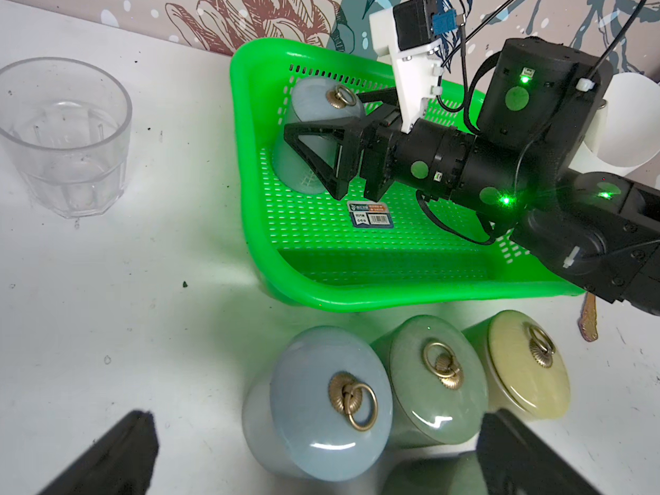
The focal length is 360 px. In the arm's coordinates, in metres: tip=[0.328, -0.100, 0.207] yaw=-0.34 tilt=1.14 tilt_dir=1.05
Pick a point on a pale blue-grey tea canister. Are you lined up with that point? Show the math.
Pale blue-grey tea canister: pixel (313, 104)
Spot straight below the gripper: (212, 469)
Gap right in the picture ~ 0.027 m
Gap up in the picture ~ 0.249 m
Picture right, in the arm's axes = (cos(yaw), sin(yaw)) = (cos(-0.34), sin(-0.34)) = (0.943, -0.333)
Picture up, in the arm's axes = (-sin(yaw), cos(yaw)) = (0.333, 0.943)
Move = gap right * picture right + gap up * picture up = 0.027 * (0.943, -0.333) + 0.249 * (0.333, 0.943) = (0.108, 0.226) m
Goal = tip + move = (0.328, -0.100) + (0.108, 0.226) = (0.436, 0.126) m
Length of the move = sqrt(0.108**2 + 0.226**2) = 0.250 m
Lined up (within 0.02 m)? 0.250 >= 0.02, so no
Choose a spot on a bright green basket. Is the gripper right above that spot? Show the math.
Bright green basket: pixel (367, 298)
Spot straight below the gripper: (212, 469)
Gap right in the picture ~ 0.075 m
Gap up in the picture ~ 0.089 m
Picture right, in the arm's axes = (cos(yaw), sin(yaw)) = (cos(-0.34), sin(-0.34)) = (0.943, -0.333)
Picture up, in the arm's axes = (-sin(yaw), cos(yaw)) = (0.333, 0.943)
Move = gap right * picture right + gap up * picture up = 0.075 * (0.943, -0.333) + 0.089 * (0.333, 0.943) = (0.100, 0.059) m
Goal = tip + move = (0.328, -0.100) + (0.100, 0.059) = (0.428, -0.041) m
Length of the move = sqrt(0.100**2 + 0.059**2) = 0.116 m
Lined up (within 0.02 m)? 0.116 >= 0.02, so no
